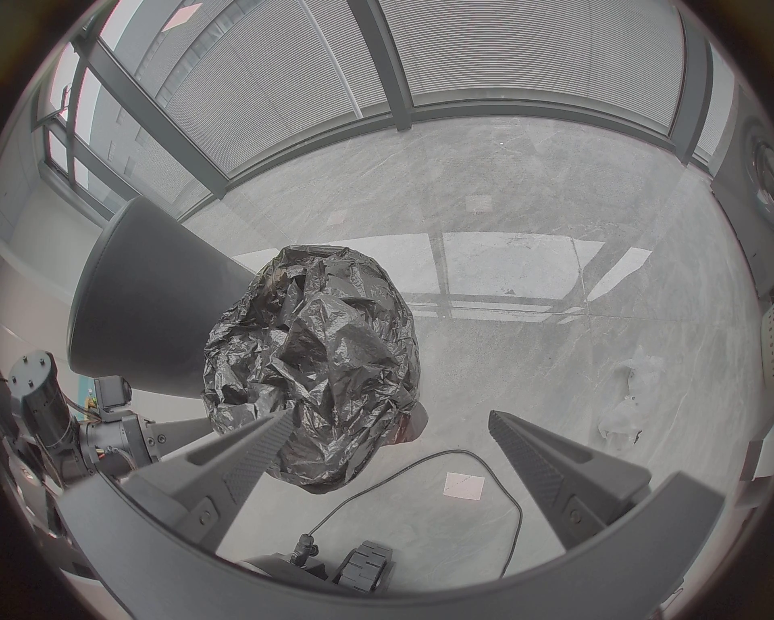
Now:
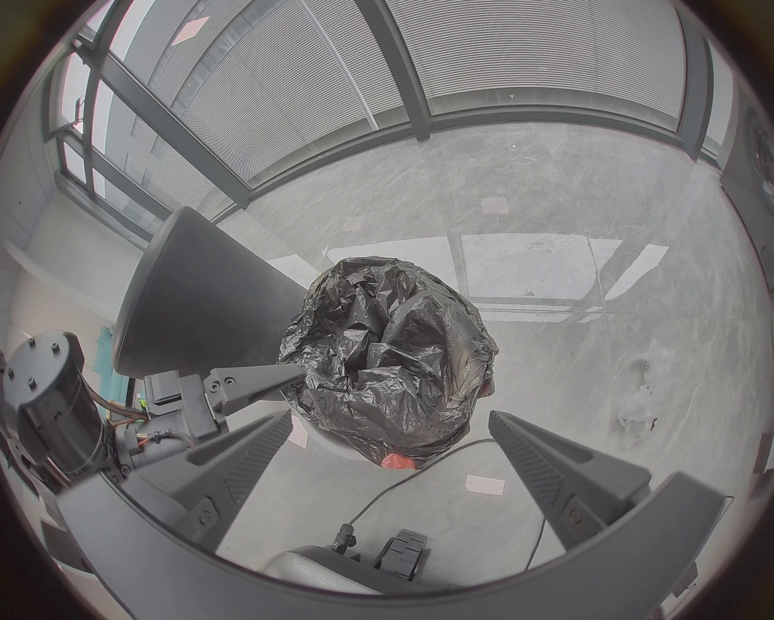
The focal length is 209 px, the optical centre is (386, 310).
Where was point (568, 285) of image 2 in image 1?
[548, 284]
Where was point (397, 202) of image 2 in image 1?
[371, 193]
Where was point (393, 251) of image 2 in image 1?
[360, 242]
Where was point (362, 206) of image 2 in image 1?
[335, 196]
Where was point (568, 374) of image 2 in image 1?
[546, 381]
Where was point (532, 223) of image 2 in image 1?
[511, 216]
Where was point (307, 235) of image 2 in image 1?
[278, 226]
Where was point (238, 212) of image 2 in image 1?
[215, 202]
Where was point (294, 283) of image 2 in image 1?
[250, 275]
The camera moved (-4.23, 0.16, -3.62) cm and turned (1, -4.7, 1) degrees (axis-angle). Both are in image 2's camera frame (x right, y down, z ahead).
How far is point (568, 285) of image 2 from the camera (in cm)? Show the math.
Match in image 1: (548, 284)
Lens distortion: too large to triangulate
Estimated depth ≈ 36.2 cm
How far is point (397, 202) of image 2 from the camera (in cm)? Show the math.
Match in image 1: (371, 193)
Lens distortion: too large to triangulate
Estimated depth ≈ 66.6 cm
